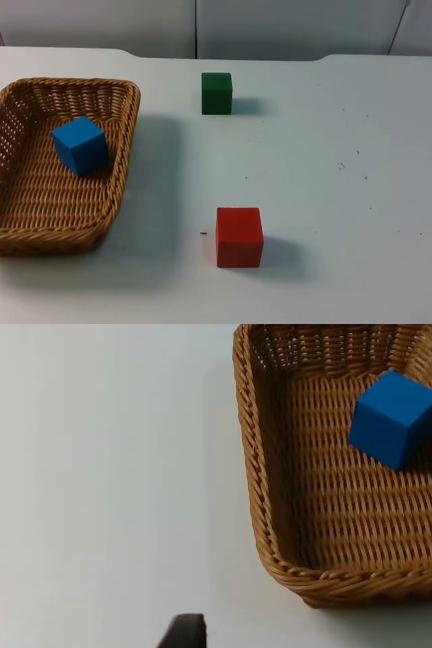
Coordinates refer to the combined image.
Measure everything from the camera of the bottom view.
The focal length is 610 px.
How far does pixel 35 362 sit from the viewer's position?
2.115ft

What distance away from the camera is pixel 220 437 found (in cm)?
56.2

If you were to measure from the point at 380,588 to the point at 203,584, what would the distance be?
138 millimetres

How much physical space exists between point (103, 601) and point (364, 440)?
0.25 metres

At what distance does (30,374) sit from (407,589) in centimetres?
43.5

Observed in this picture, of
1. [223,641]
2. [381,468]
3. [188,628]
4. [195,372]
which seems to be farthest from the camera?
[195,372]

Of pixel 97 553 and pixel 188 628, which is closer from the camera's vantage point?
pixel 188 628

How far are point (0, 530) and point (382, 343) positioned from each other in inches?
15.12

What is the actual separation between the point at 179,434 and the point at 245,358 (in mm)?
94

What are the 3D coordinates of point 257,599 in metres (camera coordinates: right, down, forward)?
(0.031, 0.084, 0.451)

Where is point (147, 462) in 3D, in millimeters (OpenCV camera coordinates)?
(-61, -21, 545)

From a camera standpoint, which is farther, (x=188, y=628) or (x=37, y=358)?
(x=37, y=358)

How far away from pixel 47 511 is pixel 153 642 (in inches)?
6.03

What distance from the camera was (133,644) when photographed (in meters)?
0.43

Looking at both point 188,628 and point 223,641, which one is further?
point 223,641

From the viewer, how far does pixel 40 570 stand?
0.48 m

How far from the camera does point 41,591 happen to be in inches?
18.28

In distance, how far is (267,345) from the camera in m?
0.58

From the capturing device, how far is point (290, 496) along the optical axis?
0.50 meters

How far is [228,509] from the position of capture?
50.6 cm

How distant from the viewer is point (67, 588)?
0.47m

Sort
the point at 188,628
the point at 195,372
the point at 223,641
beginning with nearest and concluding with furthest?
the point at 188,628 → the point at 223,641 → the point at 195,372

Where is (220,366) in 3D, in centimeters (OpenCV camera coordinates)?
(0.5, -12.3, 62.9)
